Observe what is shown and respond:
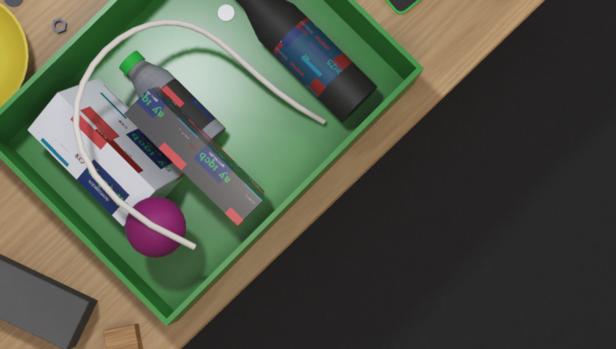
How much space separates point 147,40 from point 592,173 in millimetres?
934

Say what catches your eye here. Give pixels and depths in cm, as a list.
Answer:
- box (195,154): 133.4 cm
- coin (226,12): 148.6 cm

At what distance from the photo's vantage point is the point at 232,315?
208.9 cm

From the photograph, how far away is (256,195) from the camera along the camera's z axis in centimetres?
133.9

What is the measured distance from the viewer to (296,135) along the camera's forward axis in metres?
1.478

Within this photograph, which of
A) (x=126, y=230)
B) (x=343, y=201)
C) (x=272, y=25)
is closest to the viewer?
(x=126, y=230)

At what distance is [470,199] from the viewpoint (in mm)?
2104

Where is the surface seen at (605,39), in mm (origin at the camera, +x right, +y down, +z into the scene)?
(512, -232, 2125)

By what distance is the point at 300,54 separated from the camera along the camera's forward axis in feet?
4.678

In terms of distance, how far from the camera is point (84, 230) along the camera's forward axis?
1388 mm

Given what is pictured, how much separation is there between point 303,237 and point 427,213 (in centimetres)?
21.5

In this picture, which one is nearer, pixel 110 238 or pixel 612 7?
pixel 110 238

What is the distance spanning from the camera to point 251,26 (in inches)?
58.55

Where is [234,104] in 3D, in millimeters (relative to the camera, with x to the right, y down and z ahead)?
(-87, -84, 1480)

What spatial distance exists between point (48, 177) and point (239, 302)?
0.681 m

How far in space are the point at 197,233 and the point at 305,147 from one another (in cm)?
16.4

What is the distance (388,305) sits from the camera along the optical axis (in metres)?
2.090

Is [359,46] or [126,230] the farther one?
[359,46]
